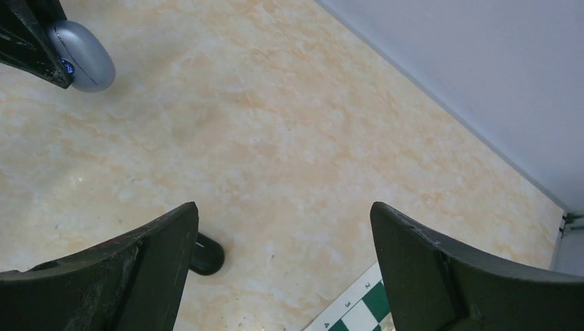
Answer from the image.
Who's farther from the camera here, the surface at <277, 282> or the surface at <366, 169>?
the surface at <366, 169>
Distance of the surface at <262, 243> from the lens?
14.7 inches
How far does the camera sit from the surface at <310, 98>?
18.4 inches
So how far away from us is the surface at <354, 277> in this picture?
15.4 inches
